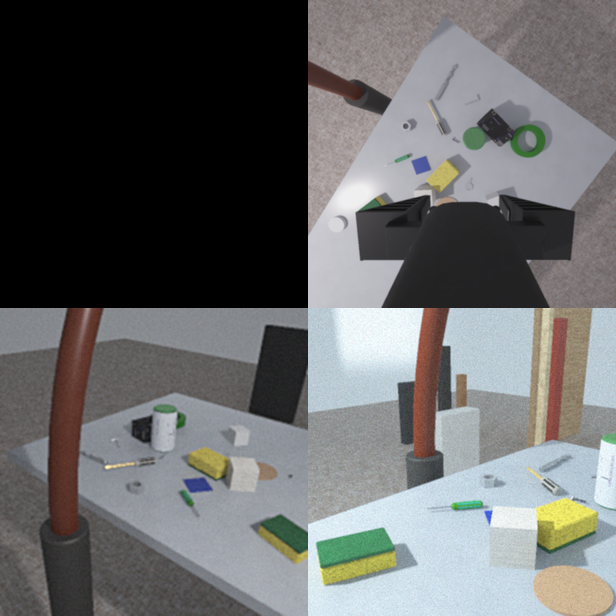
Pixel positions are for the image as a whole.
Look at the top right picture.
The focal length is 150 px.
### left or right of the jaws: the can
right

### Gripper aimed at the sponge at (x=443, y=175), within 2 inches? (Y/N)
N

### Distance from the end of the fingers to the cube at (x=425, y=191), please. Round it.
about 15 inches

### Along the approach direction, how far is the can past the fingertips? Round it.
about 11 inches

